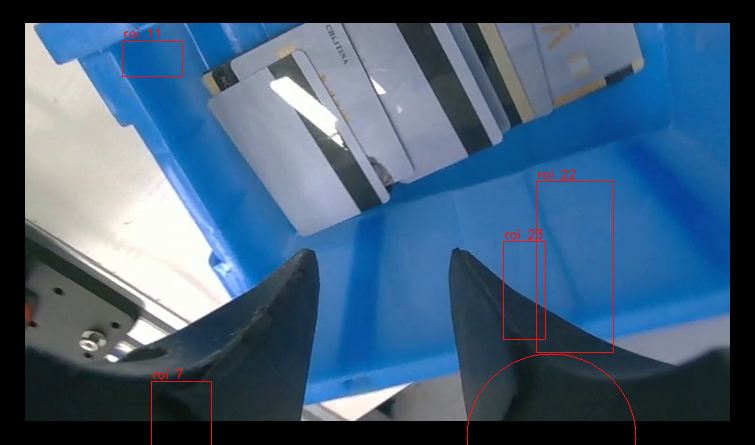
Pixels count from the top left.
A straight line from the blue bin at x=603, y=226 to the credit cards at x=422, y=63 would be 106 millimeters long.
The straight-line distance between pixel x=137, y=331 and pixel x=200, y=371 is 320 millimeters.
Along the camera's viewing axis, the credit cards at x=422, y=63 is 225 millimeters out.
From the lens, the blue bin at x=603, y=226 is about 205 millimeters away.
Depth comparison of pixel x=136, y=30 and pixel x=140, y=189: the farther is pixel x=140, y=189.
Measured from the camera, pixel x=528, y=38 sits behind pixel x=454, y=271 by 85 millimeters.
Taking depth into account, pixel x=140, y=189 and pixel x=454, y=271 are 220 millimeters apart.
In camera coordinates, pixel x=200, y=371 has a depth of 63 millimeters.
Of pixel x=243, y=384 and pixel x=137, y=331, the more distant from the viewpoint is pixel x=137, y=331.
